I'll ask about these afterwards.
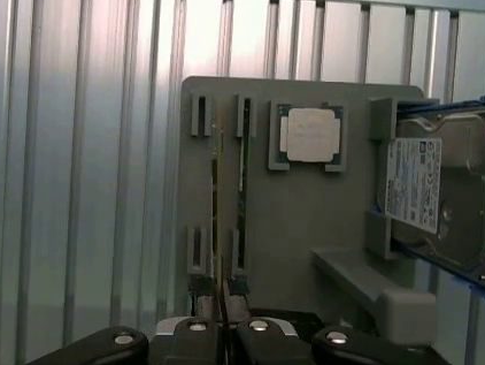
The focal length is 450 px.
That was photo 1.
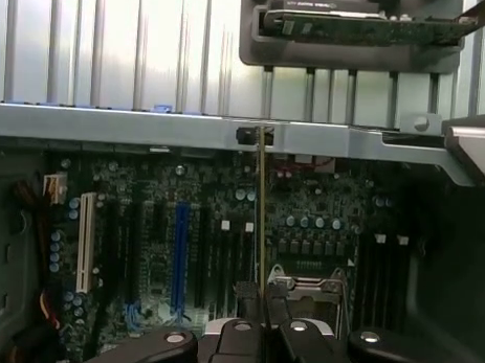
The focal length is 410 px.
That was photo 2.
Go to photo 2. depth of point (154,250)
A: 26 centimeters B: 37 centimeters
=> B
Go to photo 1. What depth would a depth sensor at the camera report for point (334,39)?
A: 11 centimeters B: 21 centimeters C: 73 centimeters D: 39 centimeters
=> D
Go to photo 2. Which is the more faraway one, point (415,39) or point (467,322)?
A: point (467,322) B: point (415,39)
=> B
